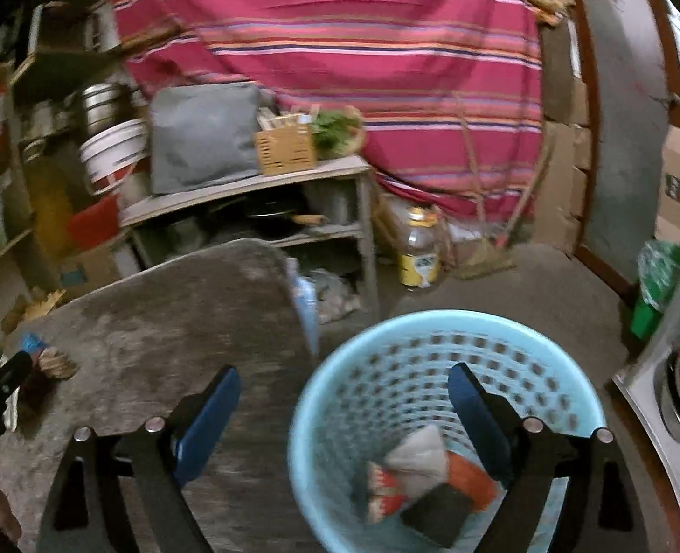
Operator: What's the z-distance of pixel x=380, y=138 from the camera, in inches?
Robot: 41.3
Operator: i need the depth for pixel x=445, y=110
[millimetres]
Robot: 1008
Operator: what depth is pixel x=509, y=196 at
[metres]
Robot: 1.207
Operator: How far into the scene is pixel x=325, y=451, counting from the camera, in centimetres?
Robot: 20.2
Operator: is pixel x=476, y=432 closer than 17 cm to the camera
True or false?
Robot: True
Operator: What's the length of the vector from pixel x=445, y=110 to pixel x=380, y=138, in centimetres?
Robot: 31.9
